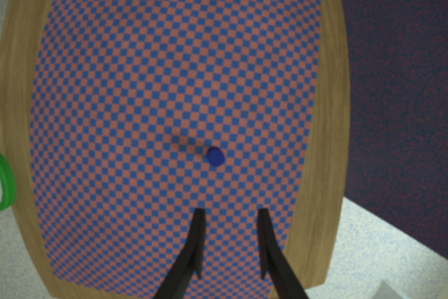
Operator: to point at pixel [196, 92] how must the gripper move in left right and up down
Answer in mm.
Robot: 38 mm to the left; 36 mm up
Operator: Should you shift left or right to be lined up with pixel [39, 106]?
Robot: left
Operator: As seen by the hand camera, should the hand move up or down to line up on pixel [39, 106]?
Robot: up
